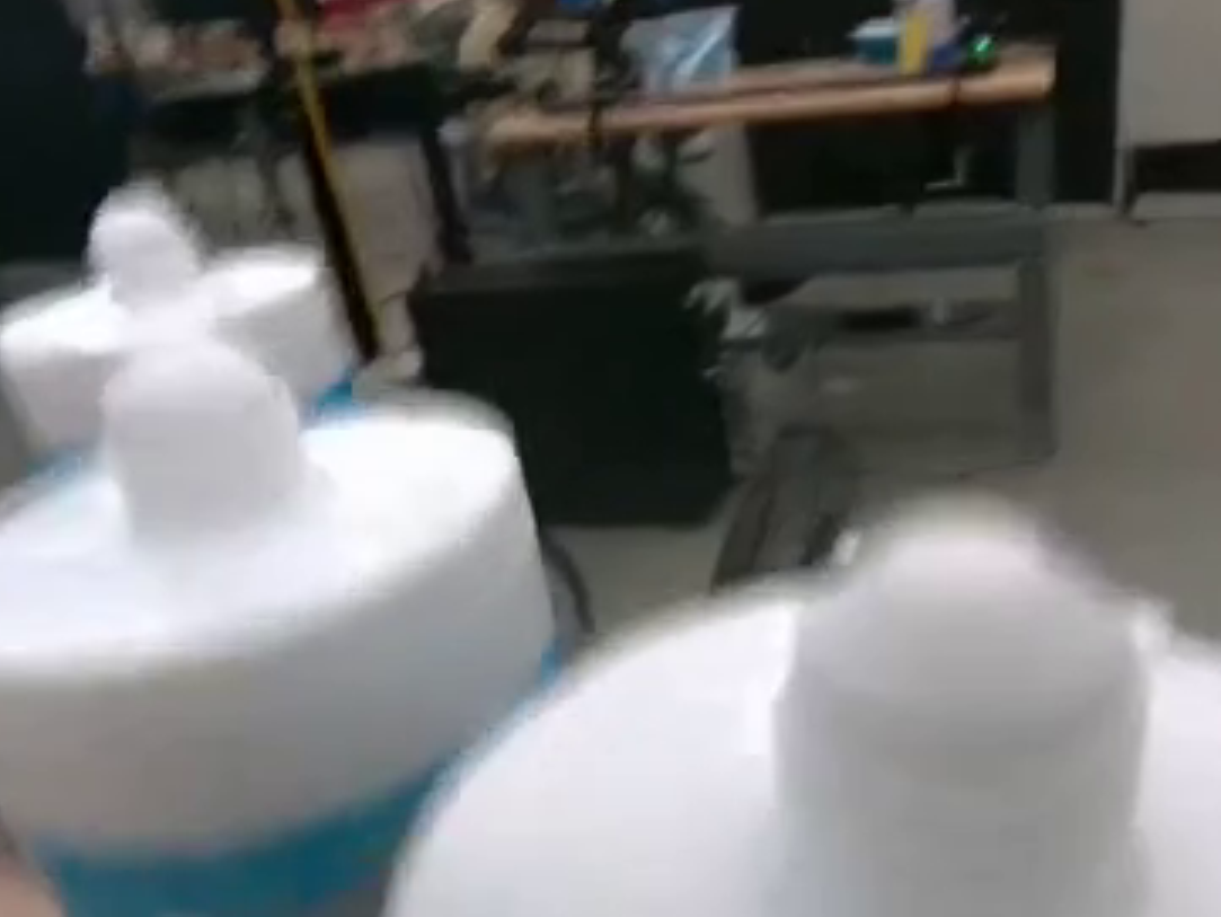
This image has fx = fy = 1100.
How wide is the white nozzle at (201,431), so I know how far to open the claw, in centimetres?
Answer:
about 1.5 cm
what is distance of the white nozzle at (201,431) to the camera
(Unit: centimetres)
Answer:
about 8.8 cm
